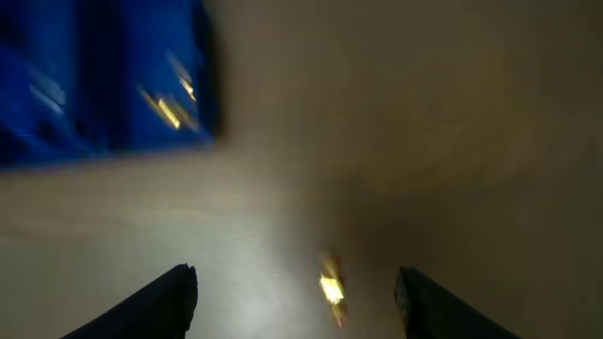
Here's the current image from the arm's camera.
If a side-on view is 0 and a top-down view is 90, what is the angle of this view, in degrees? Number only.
82

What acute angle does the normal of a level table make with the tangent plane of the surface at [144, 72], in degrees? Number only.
90

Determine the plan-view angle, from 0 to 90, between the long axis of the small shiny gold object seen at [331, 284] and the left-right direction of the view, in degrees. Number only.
78

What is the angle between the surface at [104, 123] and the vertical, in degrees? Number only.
12

